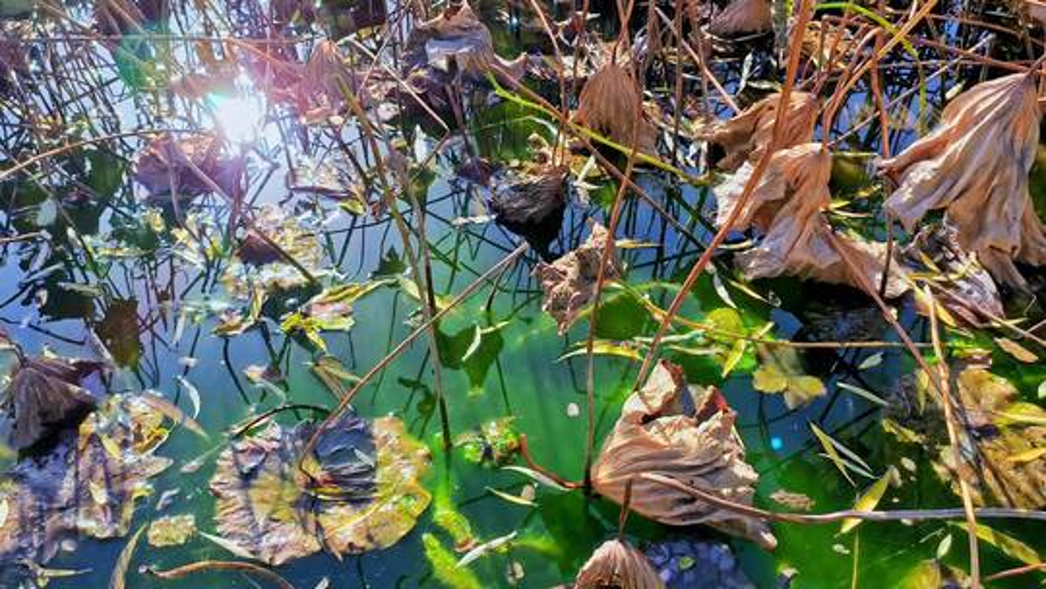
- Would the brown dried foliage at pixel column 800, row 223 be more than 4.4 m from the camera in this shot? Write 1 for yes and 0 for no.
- 0
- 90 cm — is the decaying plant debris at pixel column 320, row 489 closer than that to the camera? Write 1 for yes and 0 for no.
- 0
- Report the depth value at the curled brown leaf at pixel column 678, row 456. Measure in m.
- 1.849 m
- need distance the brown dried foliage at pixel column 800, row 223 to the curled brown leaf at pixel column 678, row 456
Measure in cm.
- 50.2 cm
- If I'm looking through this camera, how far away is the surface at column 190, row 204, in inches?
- 102.4 in
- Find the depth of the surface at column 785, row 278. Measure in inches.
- 89.6 in
